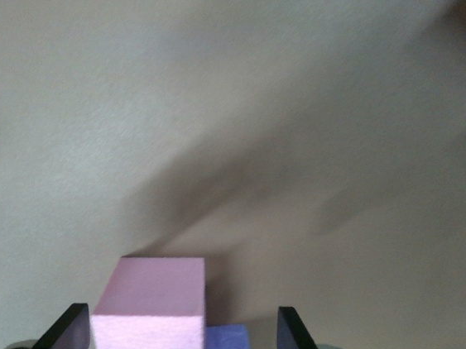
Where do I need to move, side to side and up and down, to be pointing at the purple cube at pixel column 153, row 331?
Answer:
Left 1.7 centimeters, down 0.8 centimeters
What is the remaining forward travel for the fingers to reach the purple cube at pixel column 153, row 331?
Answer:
0.6 centimeters
